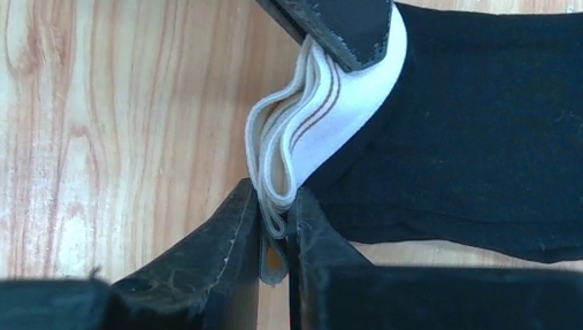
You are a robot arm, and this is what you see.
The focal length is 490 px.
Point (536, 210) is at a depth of 18.0 centimetres.
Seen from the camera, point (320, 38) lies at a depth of 11.3 centimetres.
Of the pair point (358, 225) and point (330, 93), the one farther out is point (358, 225).
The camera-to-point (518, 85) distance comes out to 17.9 centimetres.
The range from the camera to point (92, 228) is 15.8 centimetres.
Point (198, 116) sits 16.2 centimetres from the camera.
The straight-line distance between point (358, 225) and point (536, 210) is 6.7 centimetres.
